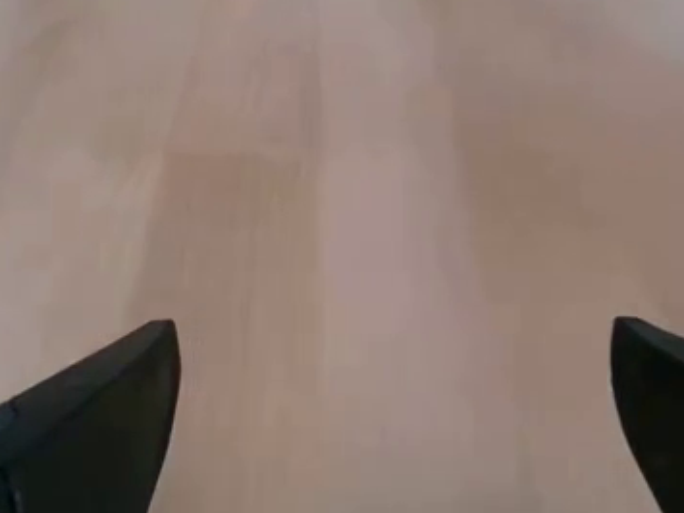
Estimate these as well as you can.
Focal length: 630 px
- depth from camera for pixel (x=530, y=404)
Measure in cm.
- ~15.1 centimetres
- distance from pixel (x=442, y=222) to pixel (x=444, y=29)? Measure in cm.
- ~11.0 centimetres
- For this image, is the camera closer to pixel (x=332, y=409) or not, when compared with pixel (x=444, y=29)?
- yes
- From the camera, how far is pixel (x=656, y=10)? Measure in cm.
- ~29.0 centimetres
